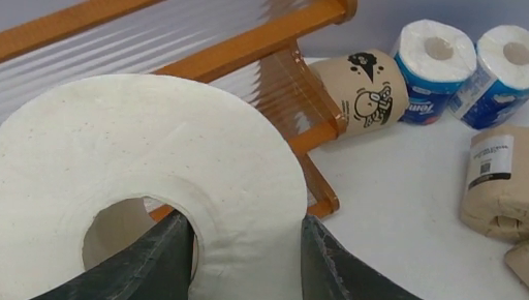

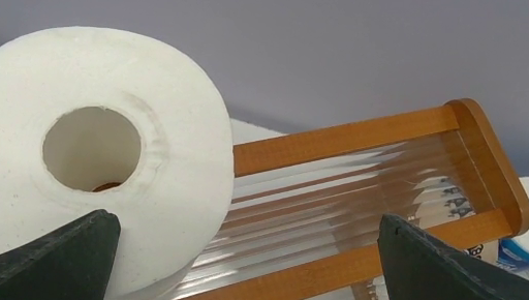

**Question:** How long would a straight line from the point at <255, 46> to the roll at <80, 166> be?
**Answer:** Approximately 348 mm.

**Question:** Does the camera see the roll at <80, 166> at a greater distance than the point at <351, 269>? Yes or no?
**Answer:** No.

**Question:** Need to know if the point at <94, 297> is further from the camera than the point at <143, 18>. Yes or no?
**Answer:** No.

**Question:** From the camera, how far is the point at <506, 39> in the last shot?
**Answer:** Approximately 421 mm.

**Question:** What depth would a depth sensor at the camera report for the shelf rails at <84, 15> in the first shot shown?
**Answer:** Approximately 342 mm.

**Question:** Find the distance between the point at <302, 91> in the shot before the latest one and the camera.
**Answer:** Approximately 499 mm.

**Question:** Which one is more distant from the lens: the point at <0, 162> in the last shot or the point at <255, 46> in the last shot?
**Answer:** The point at <255, 46> in the last shot.

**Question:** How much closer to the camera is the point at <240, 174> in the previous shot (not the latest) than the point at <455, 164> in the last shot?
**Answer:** 204 mm.

